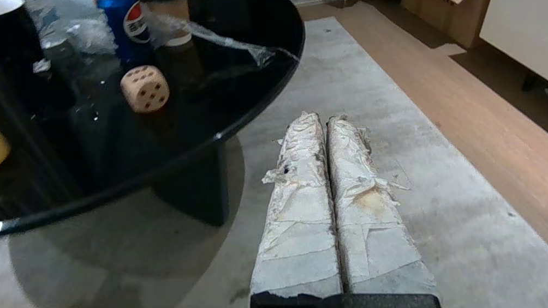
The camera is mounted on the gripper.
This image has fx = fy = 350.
(1) Tell me the distance between the camera and the point at (540, 74). In metres, please.
Solution: 1.09m
(2) Who's farther from the camera here, the point at (402, 201) or the point at (498, 3)?
Solution: the point at (498, 3)
(3) What's the camera depth reading for the point at (466, 8)? In metres, please.
Solution: 1.37m
(4) quick q: the point at (498, 93) under 0.5m from the cam? Answer yes or no.
Solution: no
(5) Let me know the depth of the point at (306, 101). In metres, please.
Solution: 1.25m
(6) What distance is the point at (341, 86) from the camera at? In metres, please.
Solution: 1.30m
(7) So how far is the point at (498, 3) from the point at (498, 93)? In metres, please.
Solution: 0.31m
(8) Length of the straight line joining the point at (402, 201) and the point at (466, 8)? In metres, please.
Solution: 0.96m
